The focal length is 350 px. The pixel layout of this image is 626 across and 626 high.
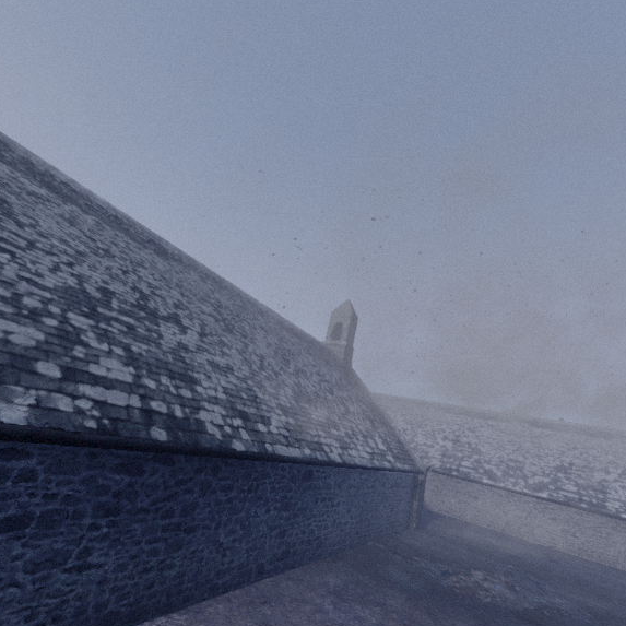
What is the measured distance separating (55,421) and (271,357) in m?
8.72

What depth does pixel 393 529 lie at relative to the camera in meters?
16.3

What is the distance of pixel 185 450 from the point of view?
634 cm

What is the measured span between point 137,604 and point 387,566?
8628 mm

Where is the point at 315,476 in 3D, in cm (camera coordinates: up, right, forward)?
(-494, 7, 1040)

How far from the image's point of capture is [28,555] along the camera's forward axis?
4568 mm

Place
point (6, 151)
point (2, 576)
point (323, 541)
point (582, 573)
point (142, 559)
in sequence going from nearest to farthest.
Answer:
1. point (2, 576)
2. point (142, 559)
3. point (6, 151)
4. point (323, 541)
5. point (582, 573)

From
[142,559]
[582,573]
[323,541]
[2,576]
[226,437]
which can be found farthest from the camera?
[582,573]

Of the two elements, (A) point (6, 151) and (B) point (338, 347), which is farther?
(B) point (338, 347)

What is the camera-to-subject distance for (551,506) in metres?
22.9

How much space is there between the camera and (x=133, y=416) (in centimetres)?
590

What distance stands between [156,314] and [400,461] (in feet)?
46.0

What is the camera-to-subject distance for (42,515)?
4683 mm

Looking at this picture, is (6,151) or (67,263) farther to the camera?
(6,151)

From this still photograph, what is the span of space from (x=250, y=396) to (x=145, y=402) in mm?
3673

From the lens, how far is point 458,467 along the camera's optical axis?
26915 mm

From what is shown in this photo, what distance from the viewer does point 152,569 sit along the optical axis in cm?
602

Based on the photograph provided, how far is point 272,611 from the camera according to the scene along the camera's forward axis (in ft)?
23.5

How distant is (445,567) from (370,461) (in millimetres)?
4544

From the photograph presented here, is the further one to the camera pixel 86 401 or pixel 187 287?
pixel 187 287

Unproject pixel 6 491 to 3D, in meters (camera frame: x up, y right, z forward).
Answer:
(-2.22, -3.81, 4.37)

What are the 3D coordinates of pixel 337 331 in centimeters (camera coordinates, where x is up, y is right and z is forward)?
(-144, 178, 2570)

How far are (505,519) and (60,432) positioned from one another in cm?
2849
